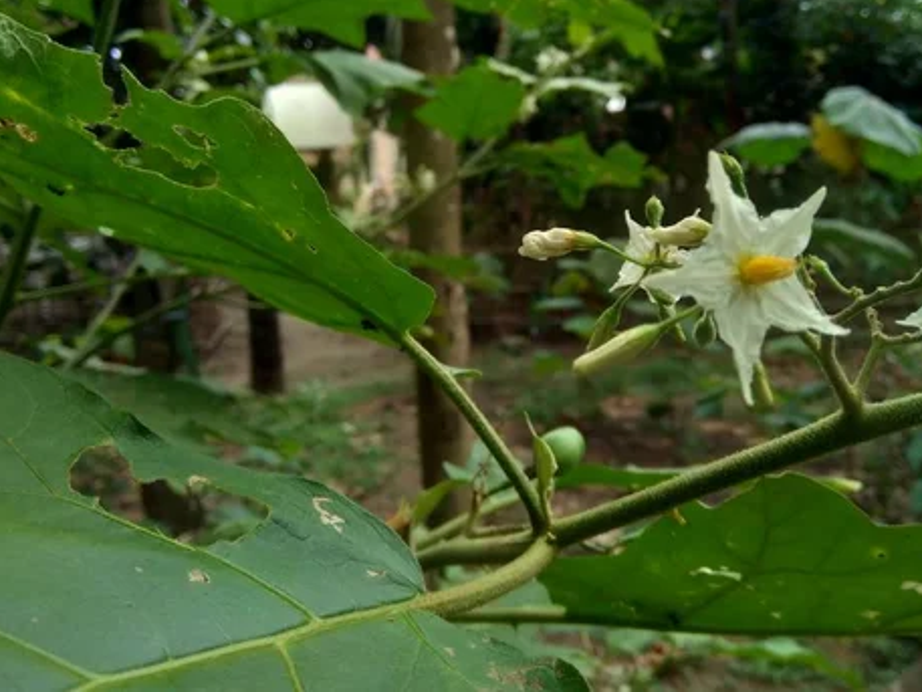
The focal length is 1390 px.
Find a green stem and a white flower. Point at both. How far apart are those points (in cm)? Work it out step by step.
Green stem: pixel (479, 428), depth ~ 18.5 cm
White flower: pixel (749, 273), depth ~ 16.0 cm
Gap in the image plane ~ 3.9 cm
Depth gap = 18.5 - 16.0 = 2.5 cm
Straight-line distance = sqrt(gap in the image plane**2 + depth gap**2) = sqrt(3.9**2 + 2.5**2) = 4.6 cm
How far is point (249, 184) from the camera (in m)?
0.176
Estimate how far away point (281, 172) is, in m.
0.173
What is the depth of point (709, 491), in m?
0.176
